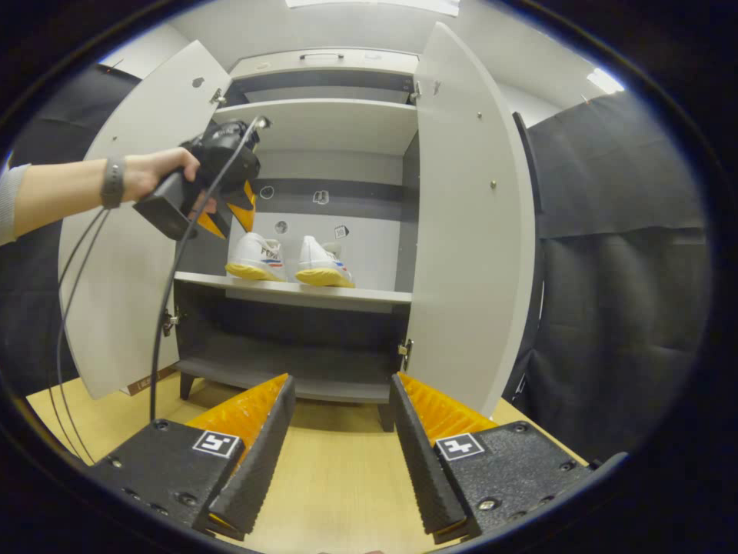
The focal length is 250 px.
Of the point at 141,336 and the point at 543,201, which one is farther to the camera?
the point at 543,201

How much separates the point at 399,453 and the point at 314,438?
0.166 meters

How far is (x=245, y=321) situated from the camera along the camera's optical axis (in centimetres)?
63.0

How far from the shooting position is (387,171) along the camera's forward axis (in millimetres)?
685

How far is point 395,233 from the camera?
69.2 cm

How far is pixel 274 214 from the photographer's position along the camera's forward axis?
667 millimetres

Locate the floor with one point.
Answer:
(340,492)

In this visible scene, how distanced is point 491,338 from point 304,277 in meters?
0.282

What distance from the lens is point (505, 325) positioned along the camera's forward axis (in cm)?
16.8

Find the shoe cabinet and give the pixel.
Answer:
[317, 73]

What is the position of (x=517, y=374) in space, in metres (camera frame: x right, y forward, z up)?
(0.796, 1.019, -0.560)

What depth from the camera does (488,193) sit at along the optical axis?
204 millimetres

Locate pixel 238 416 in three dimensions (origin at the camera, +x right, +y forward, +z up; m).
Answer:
(-0.058, 0.085, -0.074)

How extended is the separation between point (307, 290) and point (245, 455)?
348mm

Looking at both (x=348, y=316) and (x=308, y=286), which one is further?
(x=348, y=316)

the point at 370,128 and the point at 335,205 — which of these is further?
the point at 335,205

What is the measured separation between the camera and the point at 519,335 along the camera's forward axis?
0.524 feet

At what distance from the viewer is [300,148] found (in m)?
0.654

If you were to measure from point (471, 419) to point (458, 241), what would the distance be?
0.741 ft
